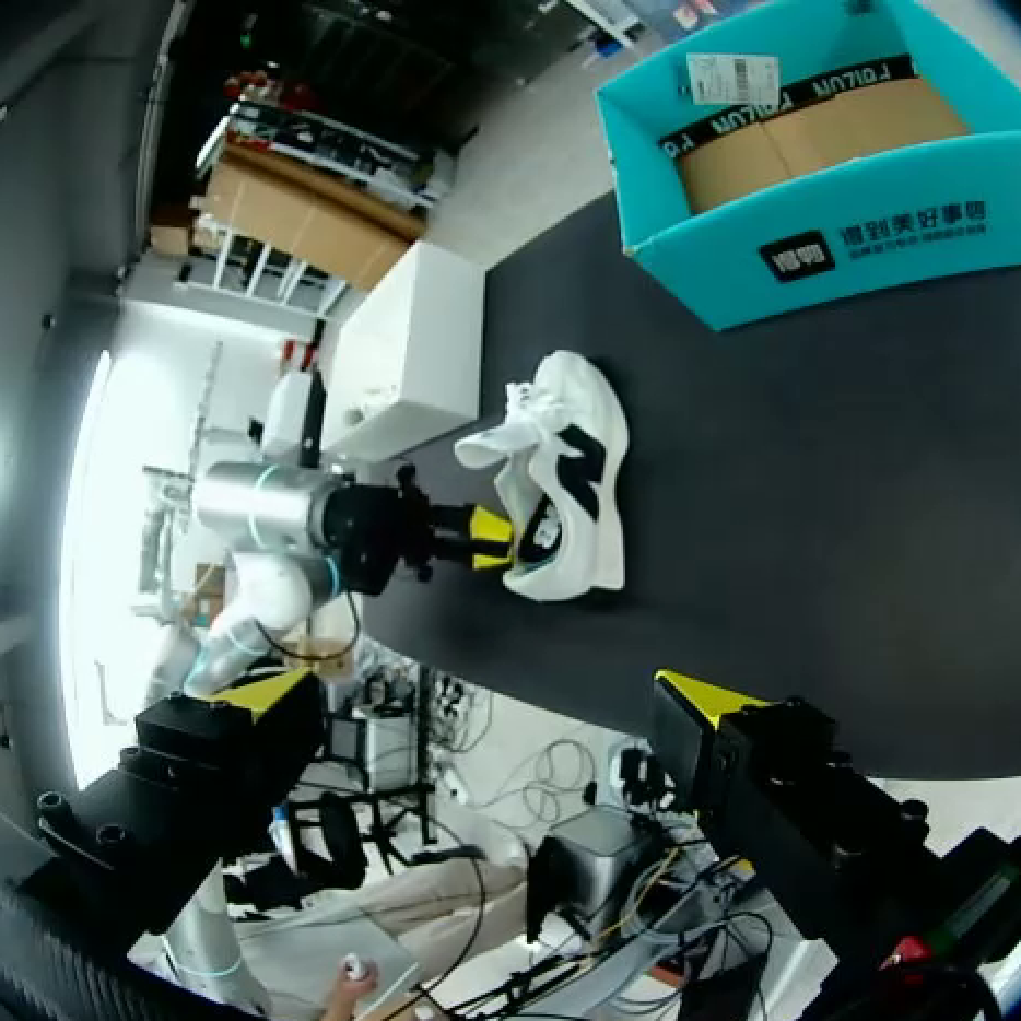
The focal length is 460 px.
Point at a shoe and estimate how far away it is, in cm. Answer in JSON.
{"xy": [565, 493], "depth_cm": 44.7}
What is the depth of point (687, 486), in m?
0.422
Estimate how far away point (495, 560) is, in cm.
46.1
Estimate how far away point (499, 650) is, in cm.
61.4
